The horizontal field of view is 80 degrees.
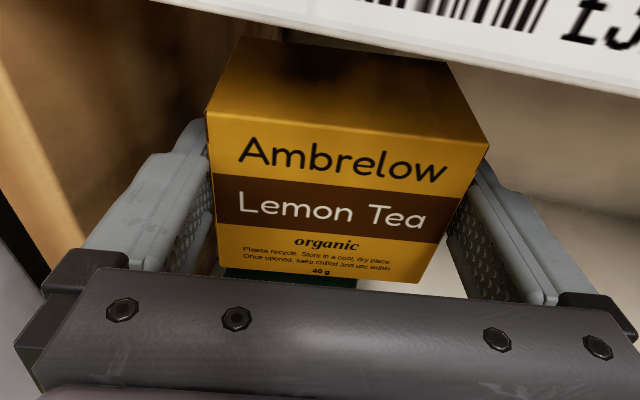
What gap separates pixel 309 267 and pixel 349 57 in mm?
86

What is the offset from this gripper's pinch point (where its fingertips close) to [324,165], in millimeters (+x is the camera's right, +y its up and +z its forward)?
(-4, -3, -32)

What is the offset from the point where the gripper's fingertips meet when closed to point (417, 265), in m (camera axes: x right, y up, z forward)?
(0.034, -0.041, 0.003)

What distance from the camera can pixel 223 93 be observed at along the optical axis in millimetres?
117

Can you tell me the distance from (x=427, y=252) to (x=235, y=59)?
0.103 metres

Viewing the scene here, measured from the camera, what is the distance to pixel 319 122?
112 mm

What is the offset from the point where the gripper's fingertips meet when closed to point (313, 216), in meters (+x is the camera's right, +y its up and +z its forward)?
(-0.008, -0.020, -0.016)

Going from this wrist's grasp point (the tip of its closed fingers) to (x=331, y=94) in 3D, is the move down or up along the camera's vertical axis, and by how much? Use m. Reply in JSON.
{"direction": "up", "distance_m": 0.020}

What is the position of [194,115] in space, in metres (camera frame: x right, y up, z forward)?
(-0.060, 0.041, 0.182)

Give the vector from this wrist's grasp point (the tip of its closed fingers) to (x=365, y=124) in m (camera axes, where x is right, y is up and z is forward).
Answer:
(0.008, 0.008, -0.039)

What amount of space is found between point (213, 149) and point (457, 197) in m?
0.082

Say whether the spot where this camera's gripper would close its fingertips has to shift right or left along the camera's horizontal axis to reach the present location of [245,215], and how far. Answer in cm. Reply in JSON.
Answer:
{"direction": "left", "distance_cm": 3.3}

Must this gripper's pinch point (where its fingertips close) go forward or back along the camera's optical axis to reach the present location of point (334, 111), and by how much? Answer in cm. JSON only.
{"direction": "back", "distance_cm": 3.5}

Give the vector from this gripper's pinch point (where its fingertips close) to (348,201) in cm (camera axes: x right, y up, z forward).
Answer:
(0.4, -1.5, -2.1)

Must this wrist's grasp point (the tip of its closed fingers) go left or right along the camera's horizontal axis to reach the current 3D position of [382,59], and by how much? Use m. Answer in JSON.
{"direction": "right", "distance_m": 0.019}

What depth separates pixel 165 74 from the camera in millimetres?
149

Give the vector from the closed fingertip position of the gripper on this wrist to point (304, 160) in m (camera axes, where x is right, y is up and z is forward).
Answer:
(-0.011, -0.002, -0.033)

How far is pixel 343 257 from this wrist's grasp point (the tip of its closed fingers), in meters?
0.038

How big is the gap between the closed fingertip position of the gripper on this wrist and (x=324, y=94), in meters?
0.035

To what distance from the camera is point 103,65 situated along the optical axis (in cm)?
11.4
